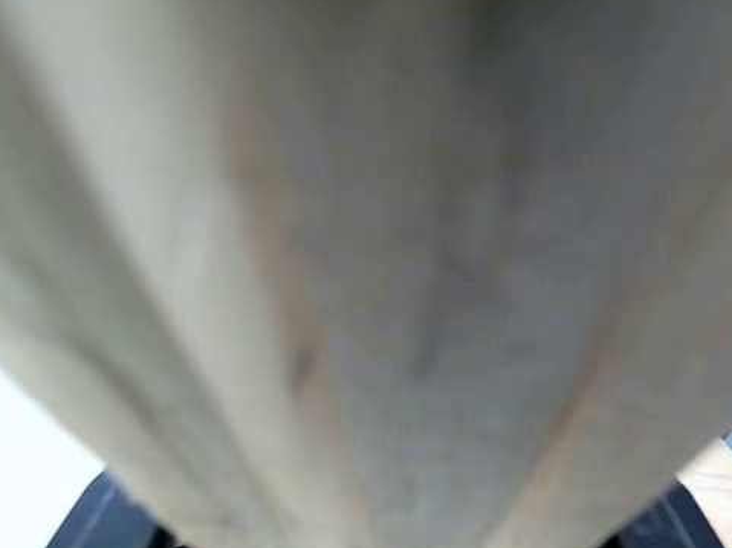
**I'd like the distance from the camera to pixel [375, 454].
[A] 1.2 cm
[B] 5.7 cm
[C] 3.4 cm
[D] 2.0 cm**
B

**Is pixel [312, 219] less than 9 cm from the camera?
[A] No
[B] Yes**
B

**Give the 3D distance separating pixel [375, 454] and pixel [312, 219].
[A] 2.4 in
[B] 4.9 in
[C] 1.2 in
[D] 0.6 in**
C

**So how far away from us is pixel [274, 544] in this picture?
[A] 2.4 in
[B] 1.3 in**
A

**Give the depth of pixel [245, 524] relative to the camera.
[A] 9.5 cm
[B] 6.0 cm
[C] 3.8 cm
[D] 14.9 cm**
B

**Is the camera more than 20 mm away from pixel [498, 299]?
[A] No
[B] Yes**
B

